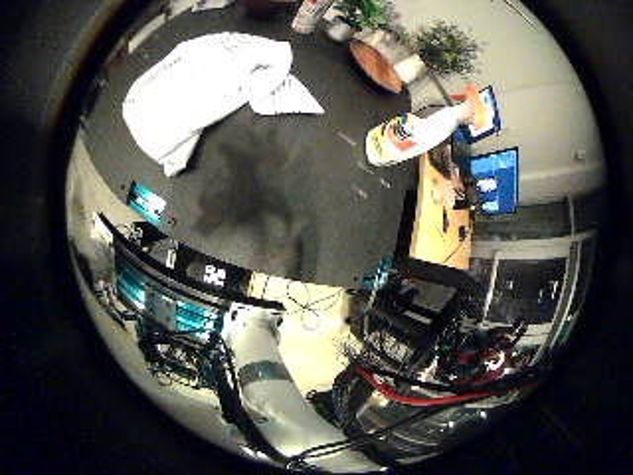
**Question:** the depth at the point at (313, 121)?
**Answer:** 29.1 centimeters

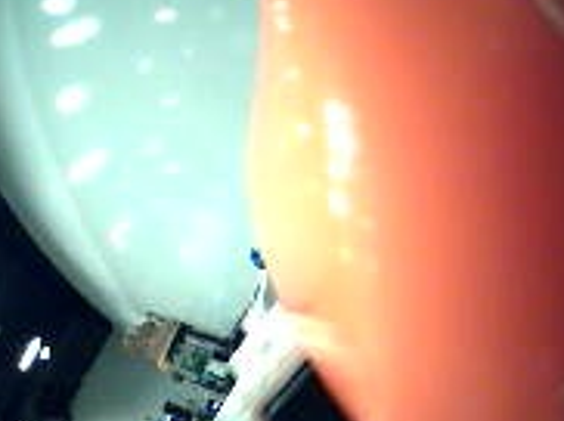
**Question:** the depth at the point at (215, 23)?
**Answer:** 45.5 centimeters

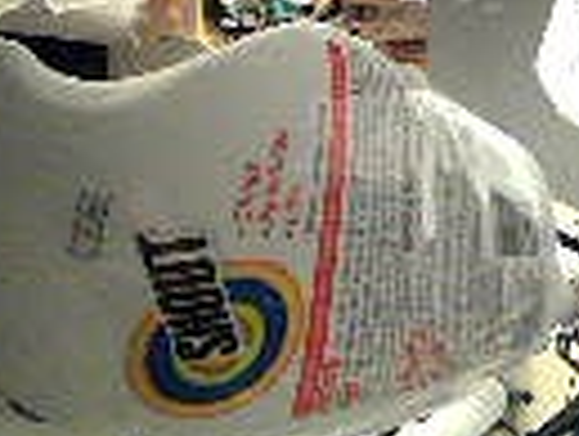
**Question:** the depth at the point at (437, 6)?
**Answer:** 56.8 centimeters

